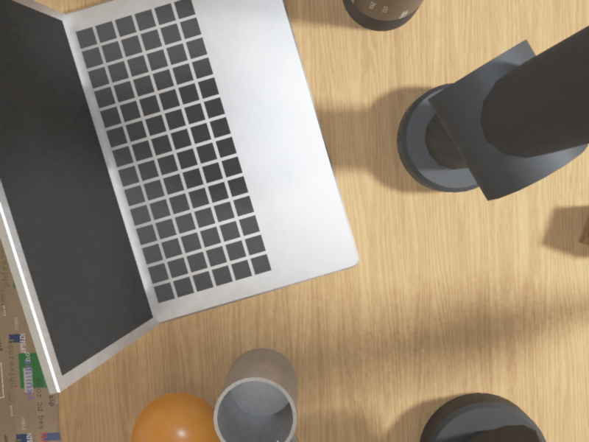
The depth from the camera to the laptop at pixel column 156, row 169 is 61.3 cm.
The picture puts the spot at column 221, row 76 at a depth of 60.9 cm.
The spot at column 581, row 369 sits 63.2 cm from the camera.
